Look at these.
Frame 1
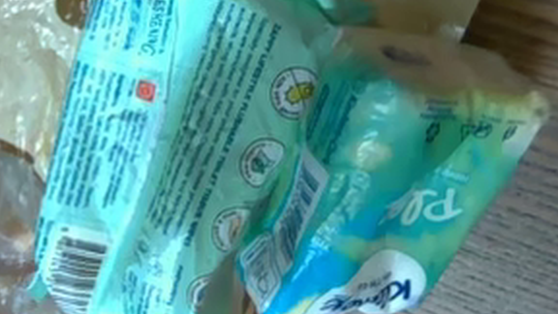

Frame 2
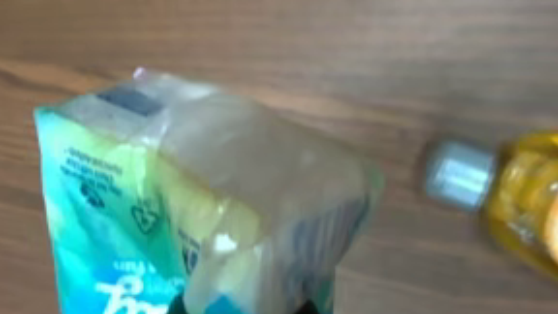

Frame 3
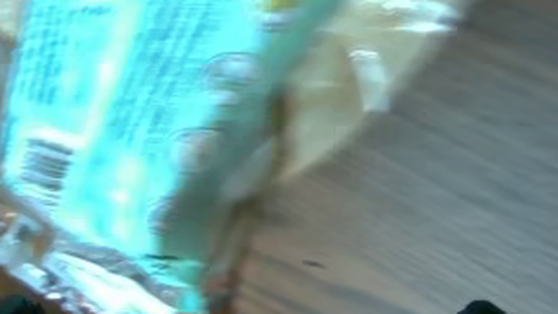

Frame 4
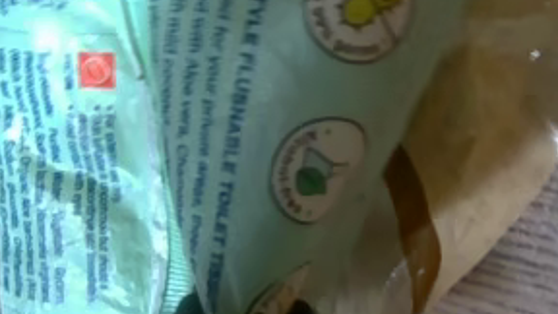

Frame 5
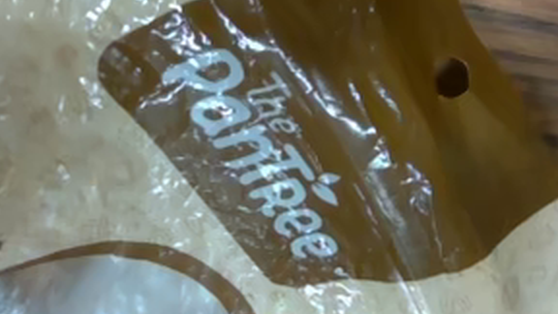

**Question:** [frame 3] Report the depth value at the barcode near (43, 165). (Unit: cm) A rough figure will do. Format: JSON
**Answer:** {"value_cm": 17}

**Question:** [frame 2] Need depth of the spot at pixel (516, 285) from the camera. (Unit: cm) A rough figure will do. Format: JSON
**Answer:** {"value_cm": 31}

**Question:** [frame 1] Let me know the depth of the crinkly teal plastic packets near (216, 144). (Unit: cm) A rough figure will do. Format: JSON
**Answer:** {"value_cm": 16}

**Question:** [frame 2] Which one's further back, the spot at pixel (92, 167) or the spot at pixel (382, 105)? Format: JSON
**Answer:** {"value": "spot at pixel (382, 105)"}

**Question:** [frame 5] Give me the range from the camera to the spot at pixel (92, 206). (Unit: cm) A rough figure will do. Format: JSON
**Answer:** {"value_cm": 11}

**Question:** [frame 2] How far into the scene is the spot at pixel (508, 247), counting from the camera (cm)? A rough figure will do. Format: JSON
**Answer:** {"value_cm": 29}

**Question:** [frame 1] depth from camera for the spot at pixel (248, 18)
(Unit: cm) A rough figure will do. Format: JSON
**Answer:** {"value_cm": 15}

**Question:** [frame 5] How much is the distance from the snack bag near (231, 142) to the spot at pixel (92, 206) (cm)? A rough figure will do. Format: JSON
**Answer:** {"value_cm": 3}

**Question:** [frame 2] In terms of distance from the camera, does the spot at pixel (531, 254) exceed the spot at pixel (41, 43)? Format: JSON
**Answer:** {"value": false}

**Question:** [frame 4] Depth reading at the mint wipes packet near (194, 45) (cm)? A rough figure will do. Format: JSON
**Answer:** {"value_cm": 7}

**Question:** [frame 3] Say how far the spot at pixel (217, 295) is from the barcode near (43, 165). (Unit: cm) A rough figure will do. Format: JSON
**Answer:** {"value_cm": 8}

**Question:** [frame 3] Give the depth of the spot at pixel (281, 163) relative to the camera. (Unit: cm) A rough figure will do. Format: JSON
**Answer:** {"value_cm": 18}

